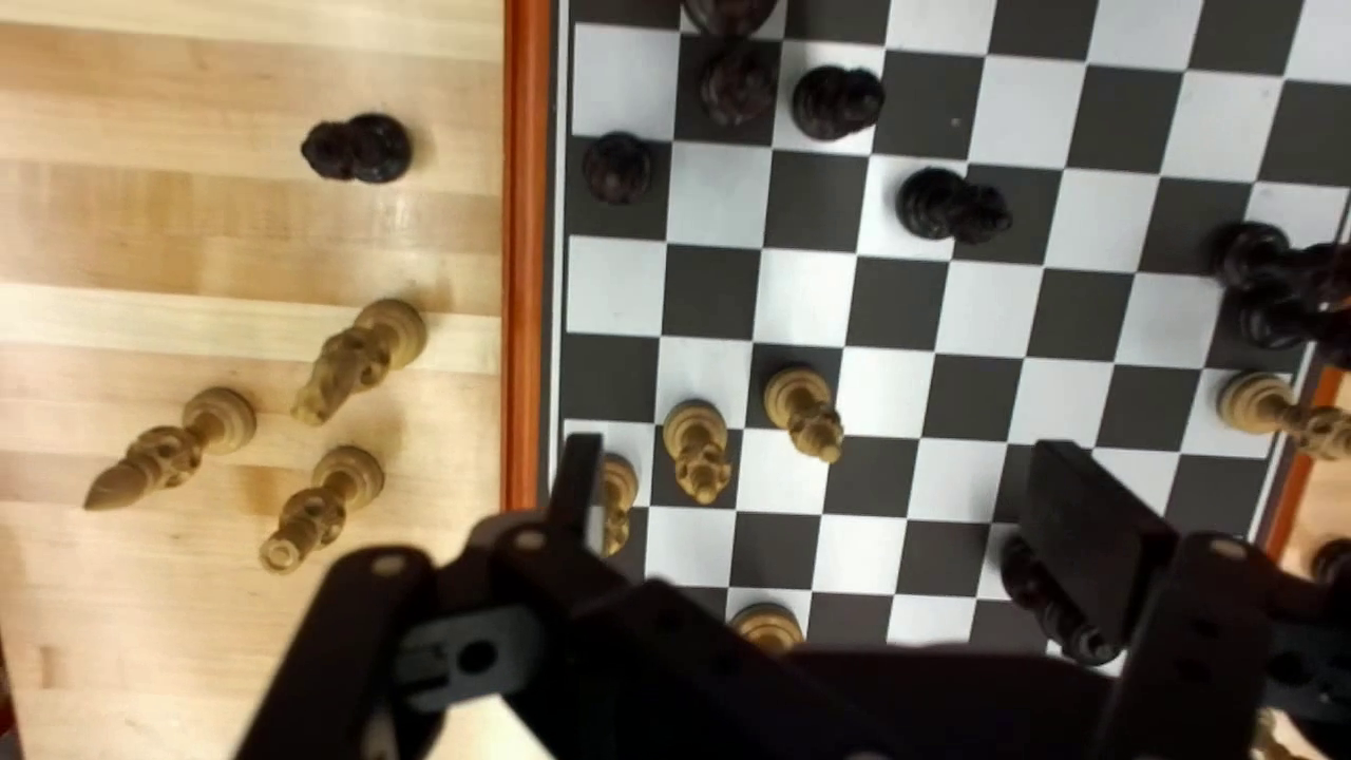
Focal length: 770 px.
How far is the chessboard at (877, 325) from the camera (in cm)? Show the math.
True size ≈ 30.3 cm
Edges: (544, 325), (1236, 325)
Size in pixels = 1236 - 544 = 692 px
Depth = focal length * true size / size in pixels = 770 * 30.3 / 692 = 33.7 cm
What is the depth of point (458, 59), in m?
0.319
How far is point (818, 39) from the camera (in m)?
0.304
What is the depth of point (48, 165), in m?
0.328
